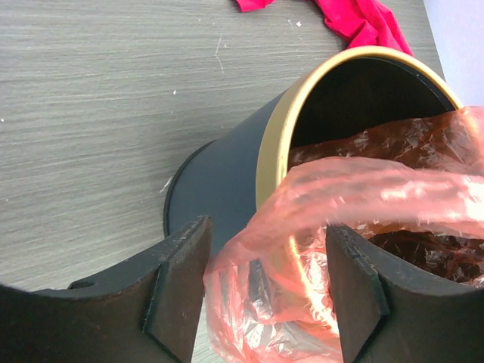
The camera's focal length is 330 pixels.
Straight-line range from the fingertips to the trash bag at pixel (270,280): 42 mm.
